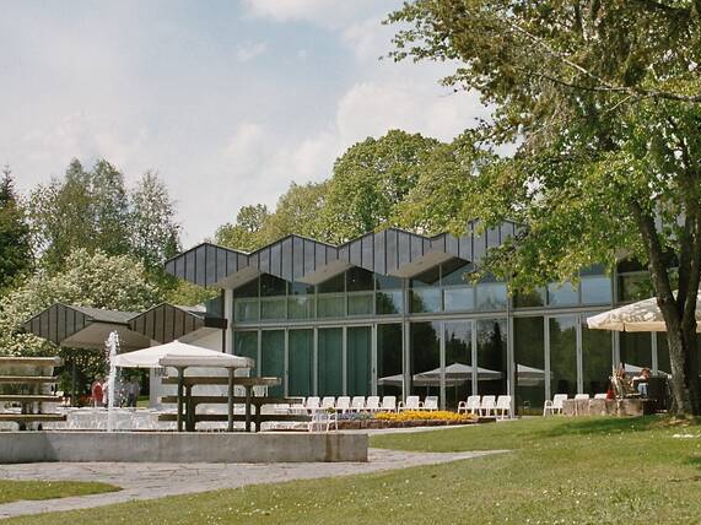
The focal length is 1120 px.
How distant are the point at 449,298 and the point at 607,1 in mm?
24101

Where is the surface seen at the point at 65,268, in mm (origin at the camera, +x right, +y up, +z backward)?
(-14525, -280, -57377)

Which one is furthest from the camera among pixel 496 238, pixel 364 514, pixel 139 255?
pixel 139 255

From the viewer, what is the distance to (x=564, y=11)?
911cm

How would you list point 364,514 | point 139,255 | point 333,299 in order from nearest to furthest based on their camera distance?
point 364,514 → point 333,299 → point 139,255

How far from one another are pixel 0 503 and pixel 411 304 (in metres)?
21.2

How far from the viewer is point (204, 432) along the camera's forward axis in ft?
58.4

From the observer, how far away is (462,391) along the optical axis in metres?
32.0

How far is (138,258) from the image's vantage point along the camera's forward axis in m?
65.0

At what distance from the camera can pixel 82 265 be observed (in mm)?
49364

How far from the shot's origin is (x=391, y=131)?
56442 millimetres

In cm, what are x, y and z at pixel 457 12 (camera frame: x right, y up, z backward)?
(89, 208, -933)

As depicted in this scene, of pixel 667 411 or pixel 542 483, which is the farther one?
pixel 667 411

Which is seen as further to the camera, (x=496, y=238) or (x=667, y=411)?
(x=496, y=238)

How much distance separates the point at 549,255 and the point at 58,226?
160 feet

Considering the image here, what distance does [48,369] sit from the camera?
72.1 ft

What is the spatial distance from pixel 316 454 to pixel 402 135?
40289mm

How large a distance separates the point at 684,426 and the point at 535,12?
964 centimetres

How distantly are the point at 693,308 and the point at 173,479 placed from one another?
942cm

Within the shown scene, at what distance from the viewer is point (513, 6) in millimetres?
10285

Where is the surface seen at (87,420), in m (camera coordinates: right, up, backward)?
(-5.55, -3.33, -23.80)

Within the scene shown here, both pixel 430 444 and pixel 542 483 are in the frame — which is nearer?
pixel 542 483

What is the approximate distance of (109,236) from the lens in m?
64.3
